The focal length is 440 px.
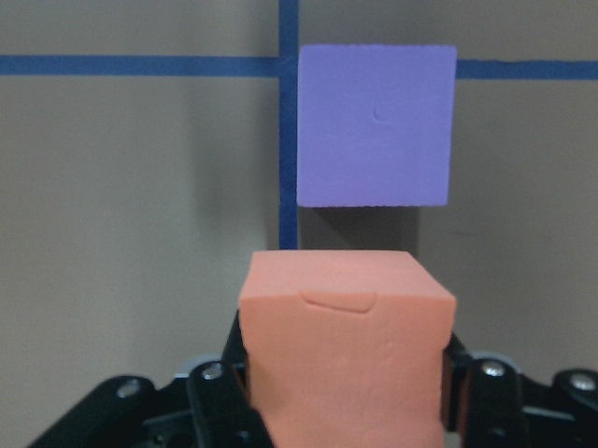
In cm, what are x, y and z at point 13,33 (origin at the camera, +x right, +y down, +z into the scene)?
(-14.6, -9.4, 21.6)

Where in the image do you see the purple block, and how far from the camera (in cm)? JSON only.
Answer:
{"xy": [376, 126], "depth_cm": 16.5}

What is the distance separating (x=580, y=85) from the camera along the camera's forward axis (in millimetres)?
226

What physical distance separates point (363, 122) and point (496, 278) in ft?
0.433

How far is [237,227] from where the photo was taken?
233mm

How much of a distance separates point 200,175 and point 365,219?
0.090 metres

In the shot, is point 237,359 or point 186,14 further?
point 186,14

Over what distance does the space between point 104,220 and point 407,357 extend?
177 mm

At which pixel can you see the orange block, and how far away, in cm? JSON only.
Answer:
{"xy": [346, 346], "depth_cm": 12.2}

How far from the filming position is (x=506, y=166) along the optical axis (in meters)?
0.231

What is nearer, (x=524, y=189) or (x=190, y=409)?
(x=190, y=409)

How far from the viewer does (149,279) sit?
23.6 cm

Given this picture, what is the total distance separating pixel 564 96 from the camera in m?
0.227

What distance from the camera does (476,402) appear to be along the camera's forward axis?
93mm

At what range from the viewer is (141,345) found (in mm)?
242

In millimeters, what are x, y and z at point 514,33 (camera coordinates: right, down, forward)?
(105, -96, 221)

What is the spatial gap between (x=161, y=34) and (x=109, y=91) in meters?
0.039

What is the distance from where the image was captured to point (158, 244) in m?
0.233

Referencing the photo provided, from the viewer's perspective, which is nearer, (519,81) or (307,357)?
(307,357)
